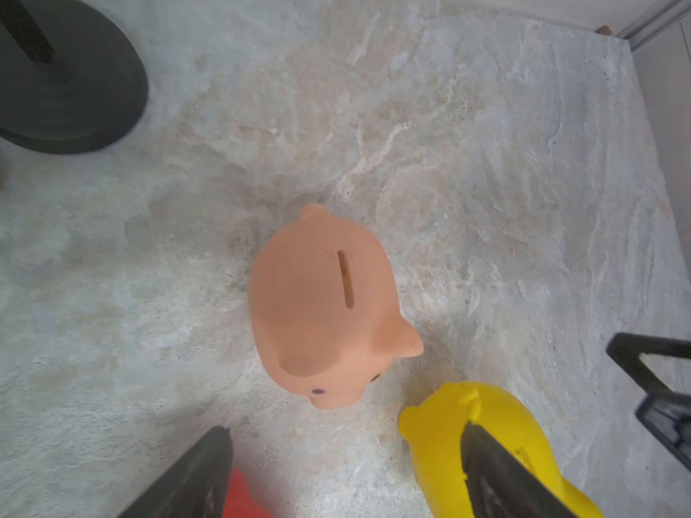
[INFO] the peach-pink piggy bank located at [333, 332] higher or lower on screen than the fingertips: higher
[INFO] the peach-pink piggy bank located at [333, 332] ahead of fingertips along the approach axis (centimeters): 6.9
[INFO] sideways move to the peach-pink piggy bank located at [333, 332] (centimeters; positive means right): -0.8
